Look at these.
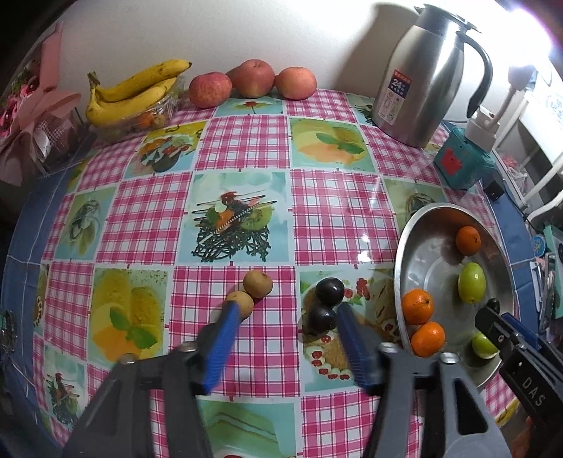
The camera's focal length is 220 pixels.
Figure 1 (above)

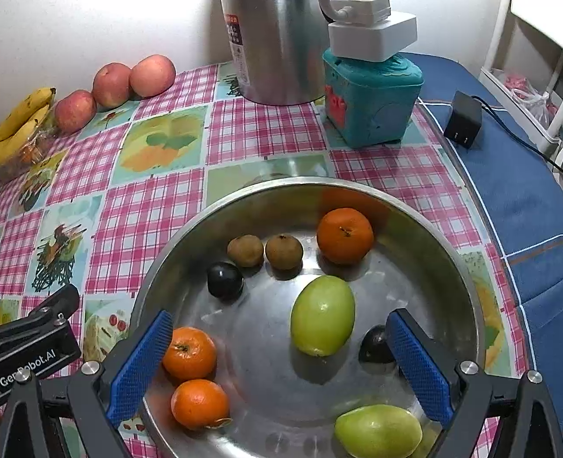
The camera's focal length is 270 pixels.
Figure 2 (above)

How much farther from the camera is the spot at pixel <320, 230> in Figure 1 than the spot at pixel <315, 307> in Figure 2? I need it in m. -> 0.074 metres
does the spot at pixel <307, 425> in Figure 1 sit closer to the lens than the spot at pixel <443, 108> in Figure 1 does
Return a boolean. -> true
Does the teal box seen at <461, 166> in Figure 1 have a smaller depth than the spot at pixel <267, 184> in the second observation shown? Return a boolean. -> false
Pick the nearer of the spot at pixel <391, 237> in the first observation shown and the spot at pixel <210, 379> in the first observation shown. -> the spot at pixel <210, 379> in the first observation shown
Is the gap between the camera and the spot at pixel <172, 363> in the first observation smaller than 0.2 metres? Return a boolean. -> true
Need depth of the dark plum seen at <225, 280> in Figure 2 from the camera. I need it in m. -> about 0.179 metres
